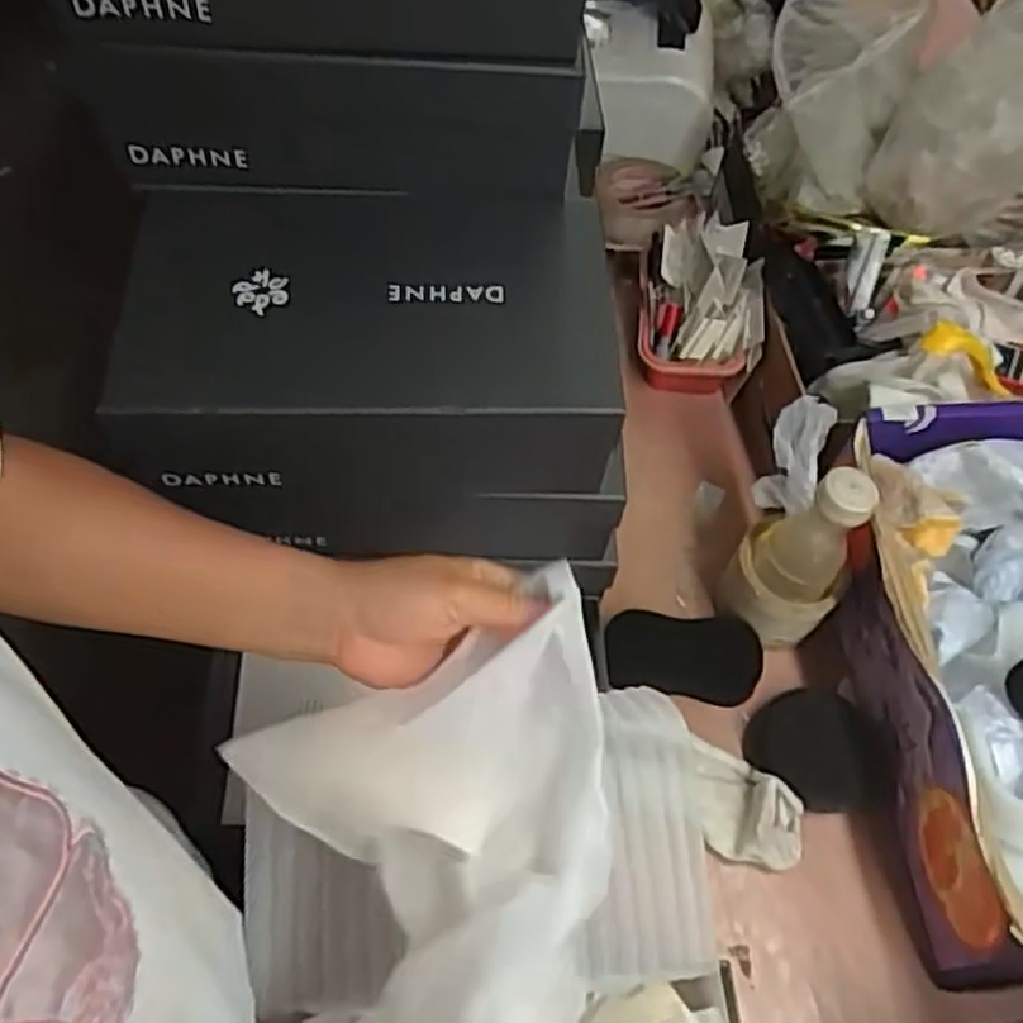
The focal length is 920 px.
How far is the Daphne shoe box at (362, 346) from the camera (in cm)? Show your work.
Opposite edges: (111, 346), (614, 352)
True size ≈ 32.7 cm
Size in pixels = sqrt((614 - 111)^2 + (352 - 346)^2) = 503 px
Depth = focal length * true size / size in pixels = 920 * 32.7 / 503 = 59.8 cm
